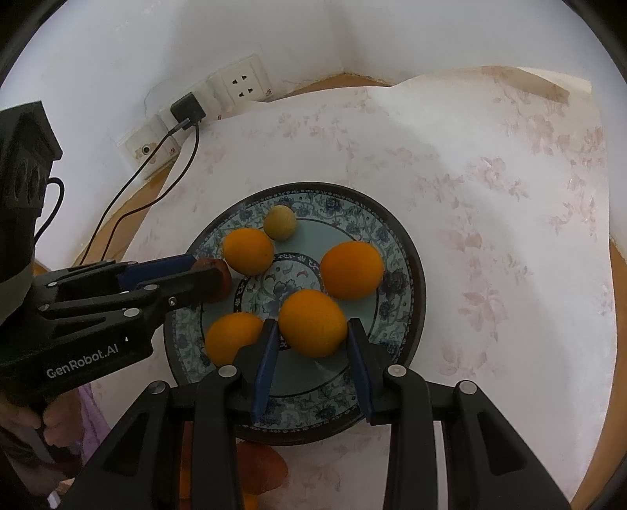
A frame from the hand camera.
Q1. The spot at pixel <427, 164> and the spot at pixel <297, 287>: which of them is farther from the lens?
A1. My answer is the spot at pixel <427, 164>.

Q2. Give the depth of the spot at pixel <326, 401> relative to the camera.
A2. The depth is 11.1 centimetres.

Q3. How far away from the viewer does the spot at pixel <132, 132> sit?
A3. About 25.9 centimetres.

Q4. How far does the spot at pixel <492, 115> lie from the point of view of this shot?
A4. Approximately 16.0 centimetres.

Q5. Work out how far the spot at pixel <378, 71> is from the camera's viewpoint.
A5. 28.8 centimetres, roughly.

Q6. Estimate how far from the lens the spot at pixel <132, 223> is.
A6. Approximately 27.8 centimetres.

